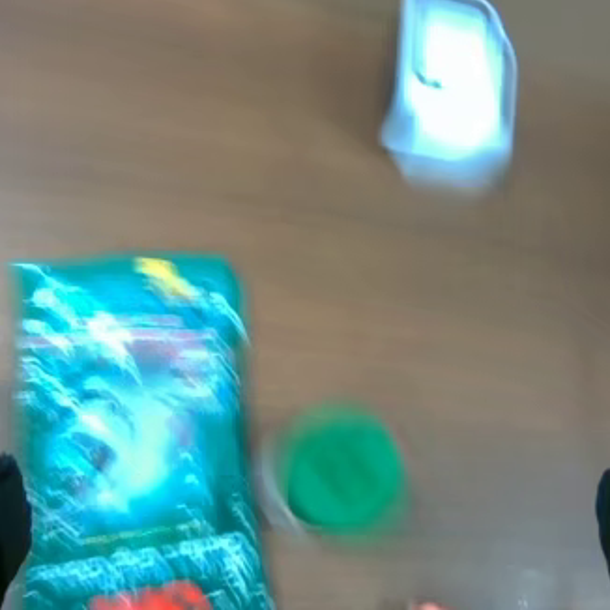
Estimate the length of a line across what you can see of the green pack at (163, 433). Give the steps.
Actual size ≈ 13.4 cm
Endpoints: (17, 440), (244, 430)
Apparent size = √((244 - 17)² + (440 - 430)²) = 227 px
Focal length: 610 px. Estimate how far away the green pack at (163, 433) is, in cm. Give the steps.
Depth = focal length × actual size / apparent size = 610 × 13.4 / 227 = 36.0 cm
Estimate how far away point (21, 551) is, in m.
0.095
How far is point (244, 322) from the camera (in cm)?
43.7
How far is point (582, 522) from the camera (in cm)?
45.1
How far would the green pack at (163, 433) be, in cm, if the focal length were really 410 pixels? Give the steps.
Depth = focal length × actual size / apparent size = 410 × 13.4 / 227 = 24.2 cm
